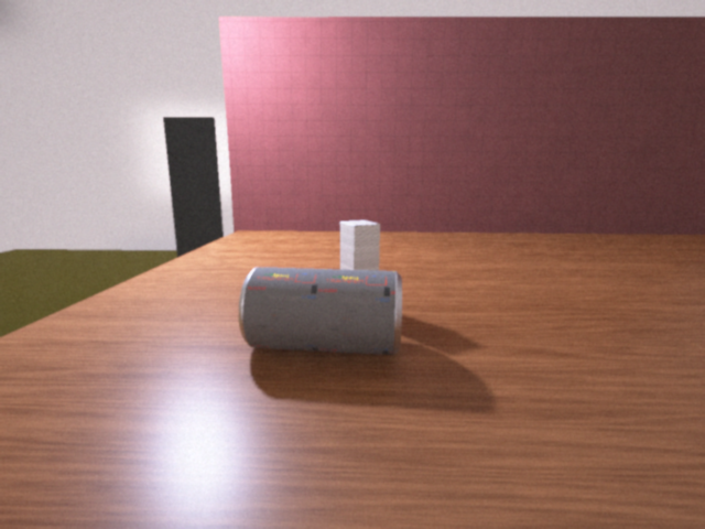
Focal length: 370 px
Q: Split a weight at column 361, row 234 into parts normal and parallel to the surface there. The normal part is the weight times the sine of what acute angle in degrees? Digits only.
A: 0
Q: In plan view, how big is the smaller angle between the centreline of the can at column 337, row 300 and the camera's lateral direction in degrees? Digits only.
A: 6
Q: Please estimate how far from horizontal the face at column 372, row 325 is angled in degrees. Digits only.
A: 87
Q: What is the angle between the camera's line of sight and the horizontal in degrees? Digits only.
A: 13
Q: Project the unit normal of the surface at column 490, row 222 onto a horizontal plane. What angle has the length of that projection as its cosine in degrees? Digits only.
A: 0
